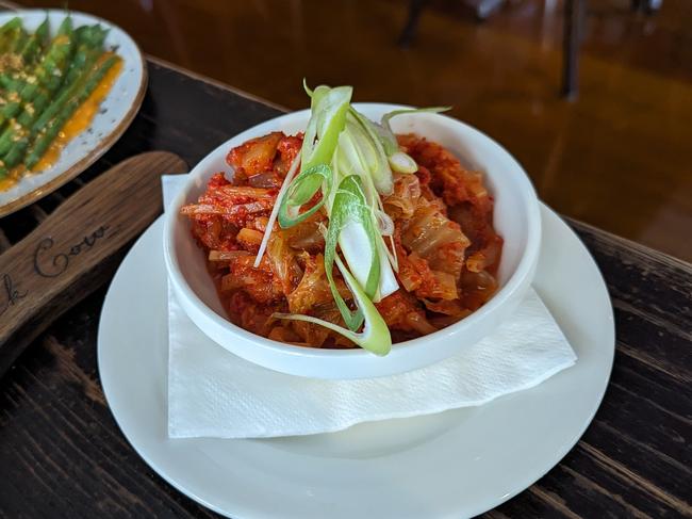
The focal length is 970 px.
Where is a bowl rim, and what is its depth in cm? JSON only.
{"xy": [358, 352], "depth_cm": 28.9}
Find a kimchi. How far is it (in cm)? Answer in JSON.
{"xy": [296, 254], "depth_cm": 31.6}
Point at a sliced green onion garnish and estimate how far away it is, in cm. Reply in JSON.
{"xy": [347, 206], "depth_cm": 30.1}
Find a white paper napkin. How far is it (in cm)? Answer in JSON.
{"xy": [345, 403], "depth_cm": 30.6}
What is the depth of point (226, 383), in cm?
31.3
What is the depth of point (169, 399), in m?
0.308
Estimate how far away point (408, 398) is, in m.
0.306
